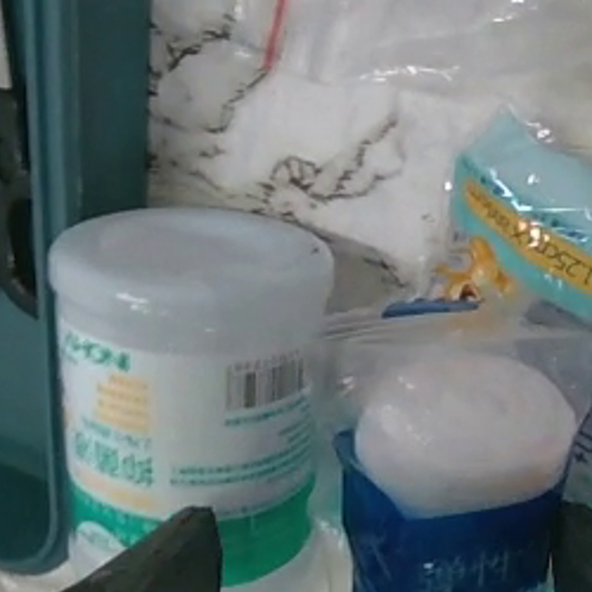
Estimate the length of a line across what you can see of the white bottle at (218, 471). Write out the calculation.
Actual size ≈ 4.1 cm
Edges: (67, 471), (311, 471)
Apparent size = 311 - 67 = 244 px
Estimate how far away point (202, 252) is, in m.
0.15
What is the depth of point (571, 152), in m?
0.14
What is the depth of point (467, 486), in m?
0.13
